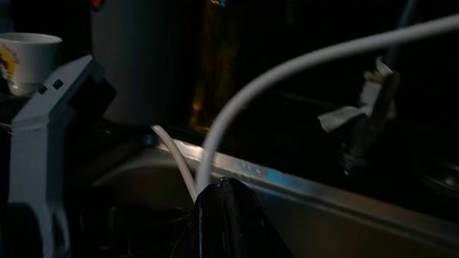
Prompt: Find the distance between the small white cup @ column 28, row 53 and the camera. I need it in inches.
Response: 17.9 in

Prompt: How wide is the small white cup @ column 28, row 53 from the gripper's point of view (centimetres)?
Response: 7.4 cm

